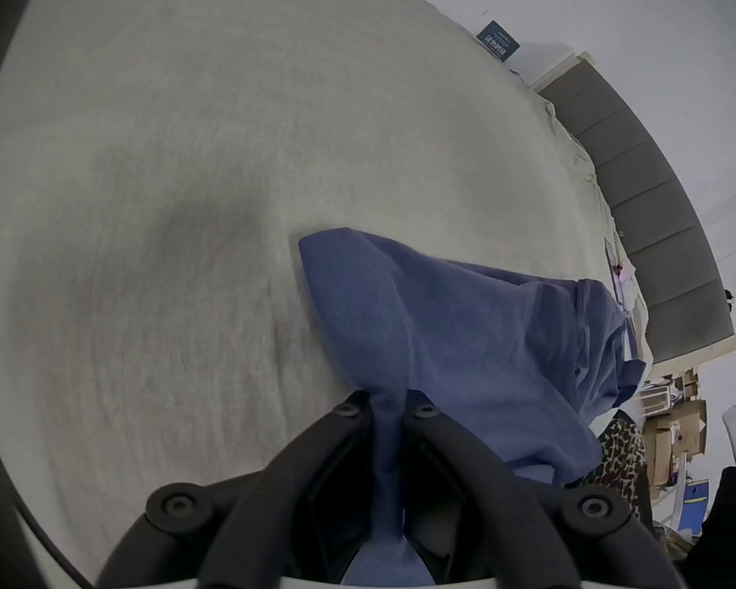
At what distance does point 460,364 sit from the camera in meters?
0.148

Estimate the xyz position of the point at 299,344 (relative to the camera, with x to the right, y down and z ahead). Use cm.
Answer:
(-2.8, 2.1, 11.4)

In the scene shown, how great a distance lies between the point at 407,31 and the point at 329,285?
0.423m

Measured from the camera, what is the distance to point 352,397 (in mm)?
102

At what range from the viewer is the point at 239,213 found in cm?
11.2

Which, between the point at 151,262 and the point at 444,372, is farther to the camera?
the point at 444,372

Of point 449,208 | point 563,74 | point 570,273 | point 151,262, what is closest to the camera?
point 151,262

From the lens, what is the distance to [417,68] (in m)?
0.250

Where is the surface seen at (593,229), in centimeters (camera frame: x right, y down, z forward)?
(50.1, -13.6, 48.1)

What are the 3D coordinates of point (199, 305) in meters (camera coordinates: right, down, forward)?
(-0.064, 0.005, 0.096)

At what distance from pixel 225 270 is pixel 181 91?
4.25 inches

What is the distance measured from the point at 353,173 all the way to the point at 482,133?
230mm

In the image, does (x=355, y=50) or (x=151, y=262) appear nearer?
(x=151, y=262)

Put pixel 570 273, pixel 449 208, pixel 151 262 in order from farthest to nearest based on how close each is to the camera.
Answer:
pixel 570 273
pixel 449 208
pixel 151 262

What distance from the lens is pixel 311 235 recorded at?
0.125 metres

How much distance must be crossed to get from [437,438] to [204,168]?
0.140 meters

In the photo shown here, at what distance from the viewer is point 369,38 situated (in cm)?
21.7

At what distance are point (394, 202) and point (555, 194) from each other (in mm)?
378

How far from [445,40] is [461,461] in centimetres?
64.2

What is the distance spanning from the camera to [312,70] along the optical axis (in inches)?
6.24

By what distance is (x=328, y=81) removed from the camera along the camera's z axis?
164 mm

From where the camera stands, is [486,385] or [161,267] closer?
[161,267]

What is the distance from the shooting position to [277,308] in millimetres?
112
